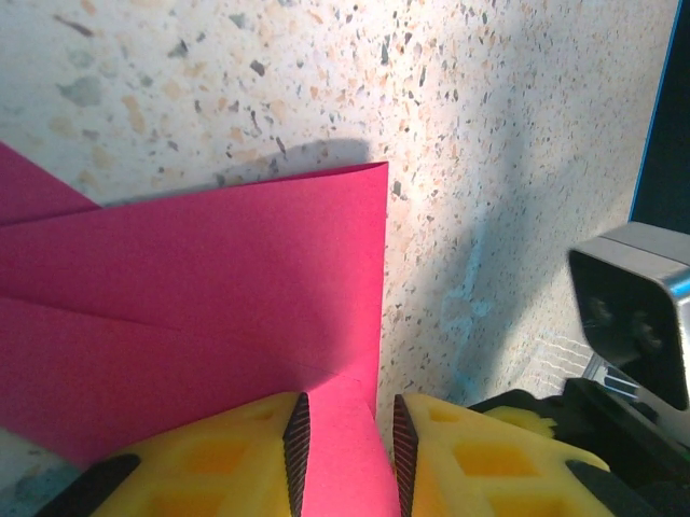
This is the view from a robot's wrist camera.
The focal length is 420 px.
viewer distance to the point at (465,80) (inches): 5
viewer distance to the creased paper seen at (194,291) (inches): 3
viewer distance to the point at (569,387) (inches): 6
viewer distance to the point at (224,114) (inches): 3
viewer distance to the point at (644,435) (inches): 5
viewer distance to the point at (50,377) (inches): 2
